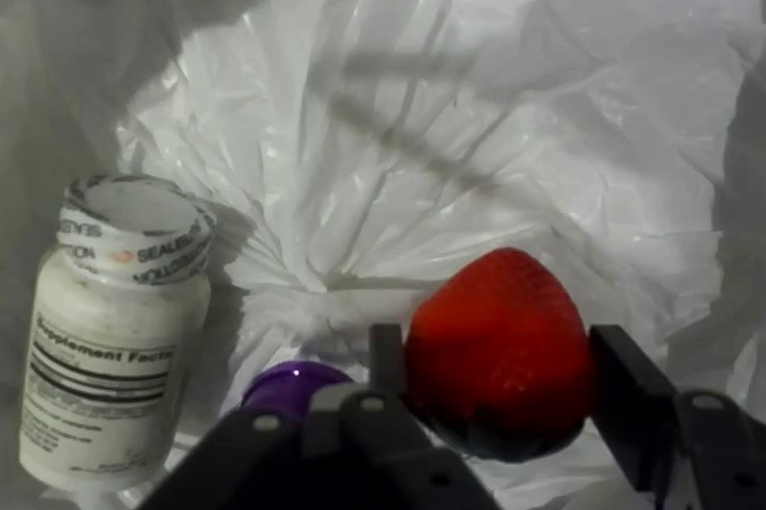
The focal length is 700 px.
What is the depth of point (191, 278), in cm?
18.6
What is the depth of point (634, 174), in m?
0.190
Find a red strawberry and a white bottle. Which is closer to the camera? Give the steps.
Red strawberry: pixel (506, 329), depth ≈ 15.3 cm
White bottle: pixel (103, 373), depth ≈ 18.1 cm
Compare the depths: 15.3 < 18.1
Closer: red strawberry
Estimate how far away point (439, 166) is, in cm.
19.1
